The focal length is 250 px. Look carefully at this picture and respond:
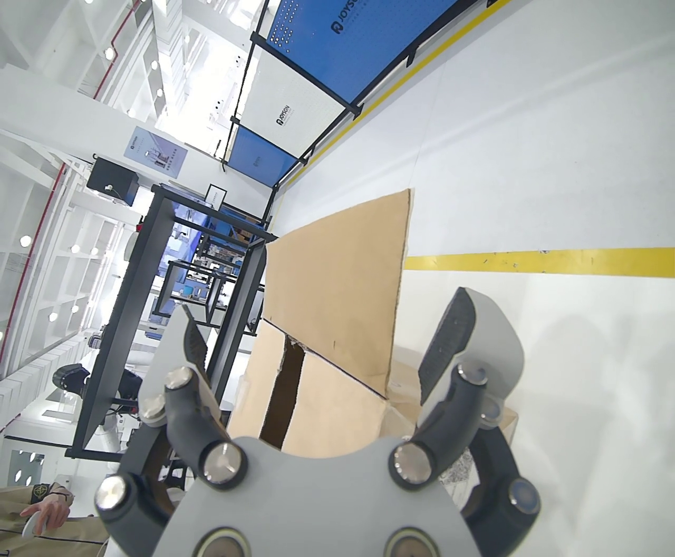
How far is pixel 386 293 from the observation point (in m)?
0.154

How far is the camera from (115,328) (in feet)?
2.095

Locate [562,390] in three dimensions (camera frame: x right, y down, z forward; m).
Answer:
(0.183, 0.086, 0.191)

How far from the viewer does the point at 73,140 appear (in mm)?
2731

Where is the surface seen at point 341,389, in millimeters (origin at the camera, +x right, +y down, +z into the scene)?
(7, 79, 185)

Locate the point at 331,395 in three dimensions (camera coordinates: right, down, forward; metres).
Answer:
(0.000, 0.088, 0.195)

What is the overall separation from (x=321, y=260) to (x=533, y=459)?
9.45 inches

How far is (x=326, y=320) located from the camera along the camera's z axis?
8.44 inches

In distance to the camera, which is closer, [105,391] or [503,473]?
[503,473]

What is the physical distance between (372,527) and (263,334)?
33.7cm

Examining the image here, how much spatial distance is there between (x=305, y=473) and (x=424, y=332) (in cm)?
30.5

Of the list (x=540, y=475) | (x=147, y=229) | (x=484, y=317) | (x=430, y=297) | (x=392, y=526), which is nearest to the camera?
(x=392, y=526)

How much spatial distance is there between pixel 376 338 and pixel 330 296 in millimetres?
66

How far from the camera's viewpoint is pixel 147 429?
7.3 centimetres

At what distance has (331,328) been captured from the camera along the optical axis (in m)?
0.207

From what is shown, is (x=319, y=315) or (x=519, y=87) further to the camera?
(x=519, y=87)

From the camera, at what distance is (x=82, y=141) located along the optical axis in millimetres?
2765

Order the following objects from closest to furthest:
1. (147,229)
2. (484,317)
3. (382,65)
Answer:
(484,317), (147,229), (382,65)

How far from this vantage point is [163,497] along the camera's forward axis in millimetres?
66

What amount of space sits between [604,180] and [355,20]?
1.999 m

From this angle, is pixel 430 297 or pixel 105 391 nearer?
pixel 430 297

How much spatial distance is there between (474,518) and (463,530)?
0.021m

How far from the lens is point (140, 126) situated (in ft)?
9.599
